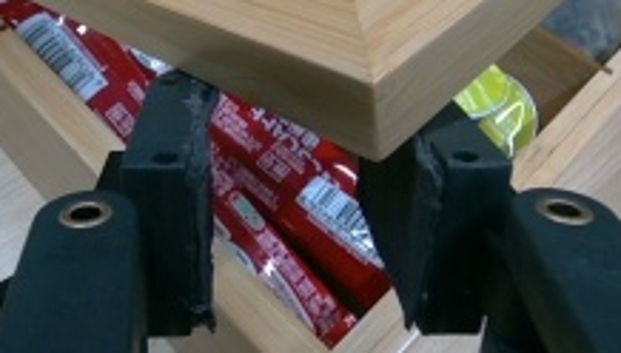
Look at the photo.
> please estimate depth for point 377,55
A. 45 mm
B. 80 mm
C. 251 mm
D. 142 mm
B. 80 mm
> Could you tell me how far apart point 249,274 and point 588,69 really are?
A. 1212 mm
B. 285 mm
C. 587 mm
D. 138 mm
D. 138 mm
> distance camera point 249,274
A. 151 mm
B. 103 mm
A. 151 mm
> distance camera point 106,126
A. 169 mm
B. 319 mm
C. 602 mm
A. 169 mm
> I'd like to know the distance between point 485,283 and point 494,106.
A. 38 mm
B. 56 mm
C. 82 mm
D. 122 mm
D. 122 mm
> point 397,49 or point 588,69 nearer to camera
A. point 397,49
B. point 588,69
A. point 397,49
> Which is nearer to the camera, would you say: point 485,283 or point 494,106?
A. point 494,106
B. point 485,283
B. point 485,283
